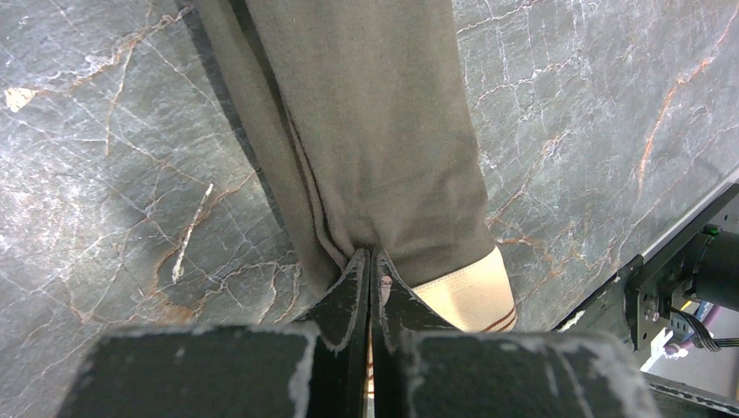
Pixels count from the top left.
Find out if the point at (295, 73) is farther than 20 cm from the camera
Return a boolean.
False
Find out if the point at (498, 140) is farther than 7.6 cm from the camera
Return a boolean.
True
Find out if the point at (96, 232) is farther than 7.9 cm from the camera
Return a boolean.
True
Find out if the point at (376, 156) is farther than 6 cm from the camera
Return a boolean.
True
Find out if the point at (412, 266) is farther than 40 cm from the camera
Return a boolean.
False
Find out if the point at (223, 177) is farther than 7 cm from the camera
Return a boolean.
True
